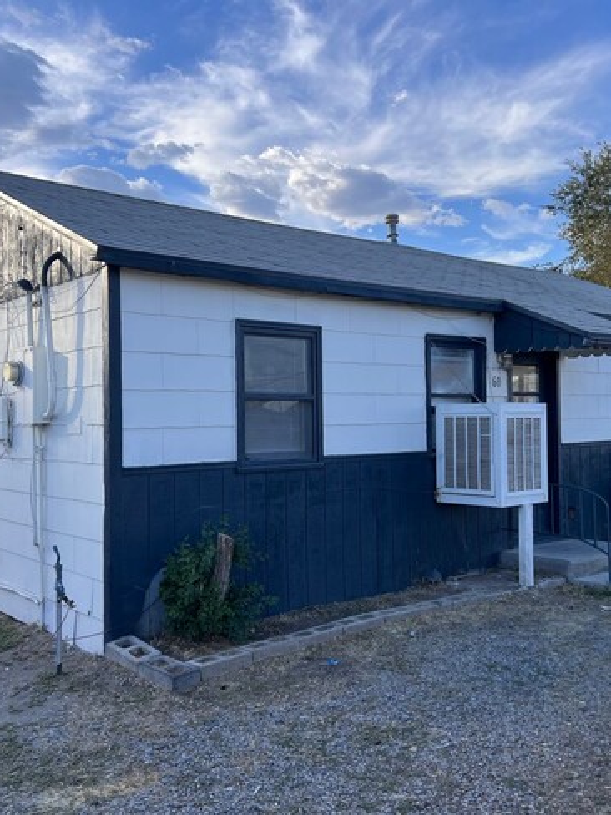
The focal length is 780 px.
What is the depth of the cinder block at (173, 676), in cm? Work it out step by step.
Edge pixels: (137, 665), (201, 682)
Physical size: about 40.2 cm
Size in the image = sqrt((201 - 137)^2 + (682 - 665)^2) = 66 px
Depth = focal length * physical size / size in the image = 780 * 40.2 / 66 = 475.1 cm
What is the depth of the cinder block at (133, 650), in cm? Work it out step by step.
Edge pixels: (104, 650), (162, 655)
Physical size: about 38.4 cm
Size in the image = sqrt((162 - 104)^2 + (655 - 650)^2) = 58 px
Depth = focal length * physical size / size in the image = 780 * 38.4 / 58 = 516.4 cm
